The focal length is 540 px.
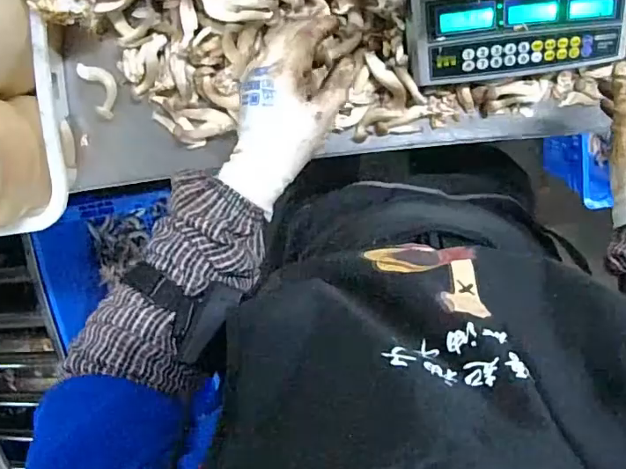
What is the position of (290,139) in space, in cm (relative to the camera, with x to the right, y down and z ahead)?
(-1.9, -7.6, 43.3)

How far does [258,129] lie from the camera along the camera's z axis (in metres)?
0.436

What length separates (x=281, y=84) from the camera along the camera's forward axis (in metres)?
0.419

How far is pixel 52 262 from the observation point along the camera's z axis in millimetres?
1152

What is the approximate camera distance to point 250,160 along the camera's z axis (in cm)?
44.5

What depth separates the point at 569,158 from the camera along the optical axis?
125.2 cm

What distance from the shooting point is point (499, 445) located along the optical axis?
0.209 m

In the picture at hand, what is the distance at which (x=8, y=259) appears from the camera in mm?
1149

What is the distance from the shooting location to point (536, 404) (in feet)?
0.754

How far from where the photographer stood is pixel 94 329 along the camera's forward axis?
1.307 feet
